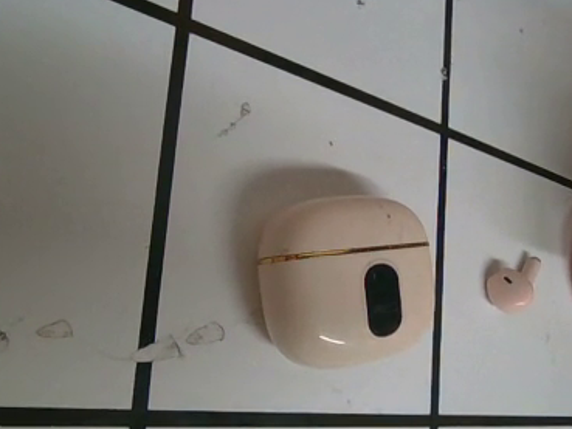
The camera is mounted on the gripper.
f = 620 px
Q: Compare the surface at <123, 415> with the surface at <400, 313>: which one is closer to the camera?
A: the surface at <123, 415>
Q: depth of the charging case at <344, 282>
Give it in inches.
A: 6.0 inches
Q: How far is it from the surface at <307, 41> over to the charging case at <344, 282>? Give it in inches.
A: 3.1 inches
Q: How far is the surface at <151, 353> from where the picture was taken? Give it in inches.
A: 5.7 inches
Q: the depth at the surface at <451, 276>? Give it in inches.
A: 8.2 inches
